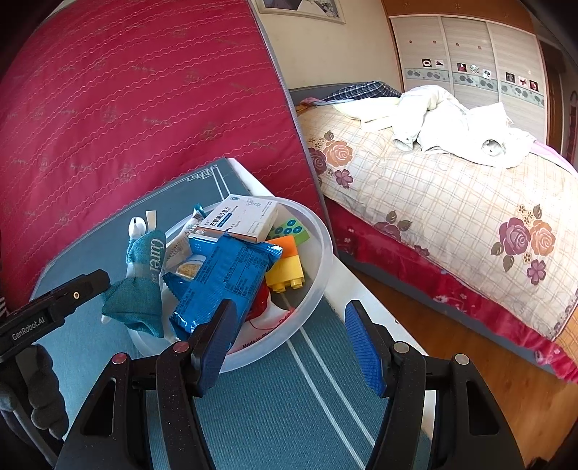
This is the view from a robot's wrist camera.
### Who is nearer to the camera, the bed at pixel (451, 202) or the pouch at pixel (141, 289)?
pouch

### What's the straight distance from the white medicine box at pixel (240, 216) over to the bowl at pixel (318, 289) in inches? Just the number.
4.5

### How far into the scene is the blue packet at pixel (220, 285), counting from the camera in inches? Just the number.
5.9

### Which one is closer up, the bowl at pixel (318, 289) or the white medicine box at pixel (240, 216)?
bowl

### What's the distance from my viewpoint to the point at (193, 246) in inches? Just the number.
7.6

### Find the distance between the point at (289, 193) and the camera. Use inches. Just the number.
31.4

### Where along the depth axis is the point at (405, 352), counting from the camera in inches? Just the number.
2.8

